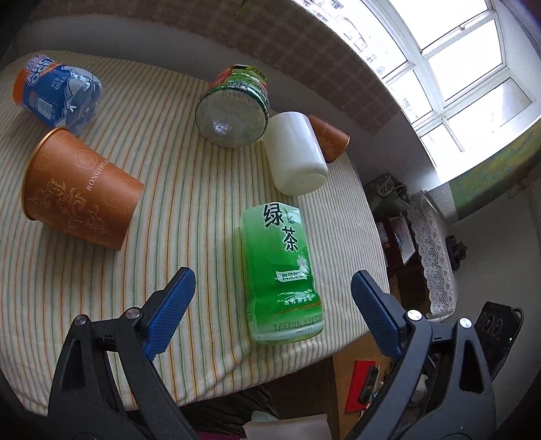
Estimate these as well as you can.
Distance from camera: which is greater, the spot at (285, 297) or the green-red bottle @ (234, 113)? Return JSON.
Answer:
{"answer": "green-red bottle @ (234, 113)"}
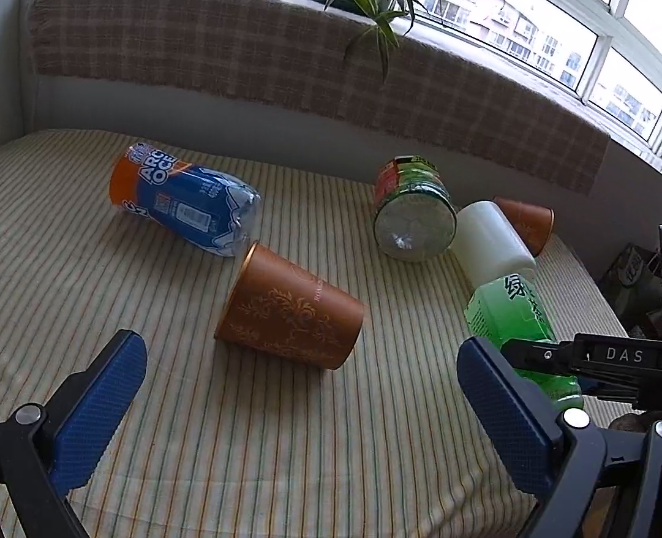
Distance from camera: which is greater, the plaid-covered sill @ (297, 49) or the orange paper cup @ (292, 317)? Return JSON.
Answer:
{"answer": "plaid-covered sill"}
